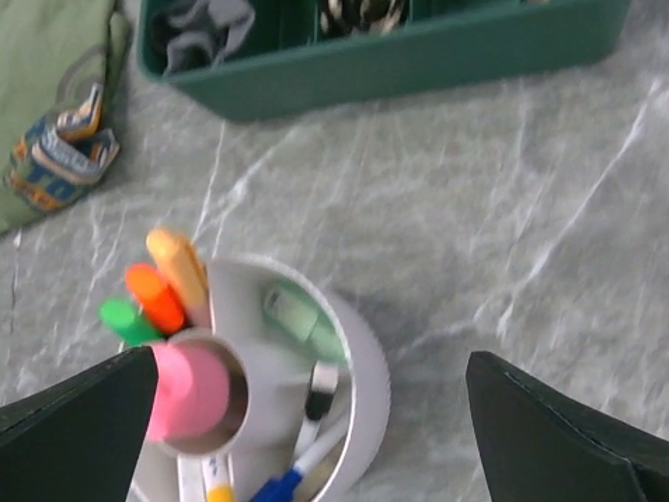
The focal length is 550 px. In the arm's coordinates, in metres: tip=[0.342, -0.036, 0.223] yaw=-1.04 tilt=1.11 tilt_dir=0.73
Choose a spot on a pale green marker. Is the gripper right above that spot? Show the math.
Pale green marker: at (118, 314)
Spot straight below the gripper: (449, 386)
Gap right in the image ≈ -0.144 m
Gap up in the image ≈ 0.033 m
Image right, in the arm's axes = (cos(yaw), sin(yaw)) = (cos(-1.04), sin(-1.04)) = (0.506, -0.862)
Image up, in the arm's axes = (-sin(yaw), cos(yaw)) = (0.862, 0.506)
Move = gap right × image right + gap up × image up = -0.144 × (0.506, -0.862) + 0.033 × (0.862, 0.506) = (-0.044, 0.141) m
Target = tip + move = (0.342, -0.036) + (-0.044, 0.141) = (0.298, 0.105) m
Distance to move = √((-0.044)² + 0.141²) = 0.148 m
Lined up (within 0.02 m)? 0.148 ≥ 0.02, so no
